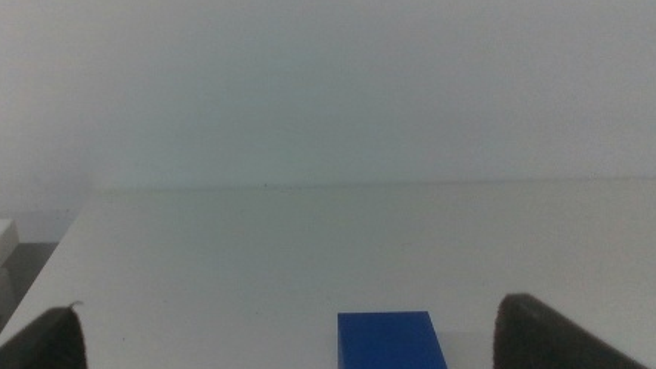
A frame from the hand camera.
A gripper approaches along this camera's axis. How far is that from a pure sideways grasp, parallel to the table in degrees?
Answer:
25
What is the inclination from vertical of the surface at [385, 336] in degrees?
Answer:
90
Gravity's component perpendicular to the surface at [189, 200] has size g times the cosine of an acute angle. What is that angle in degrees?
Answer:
0
